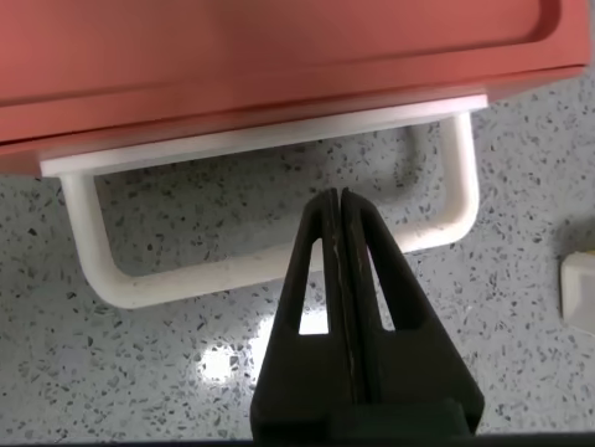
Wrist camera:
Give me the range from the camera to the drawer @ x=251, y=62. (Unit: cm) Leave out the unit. 10.7
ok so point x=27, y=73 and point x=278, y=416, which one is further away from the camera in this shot point x=27, y=73
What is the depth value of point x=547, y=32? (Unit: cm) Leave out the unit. 11.7
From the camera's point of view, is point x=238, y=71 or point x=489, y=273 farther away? point x=489, y=273
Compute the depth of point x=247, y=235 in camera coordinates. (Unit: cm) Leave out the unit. 18.6
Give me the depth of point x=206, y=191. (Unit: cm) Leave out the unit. 18.2
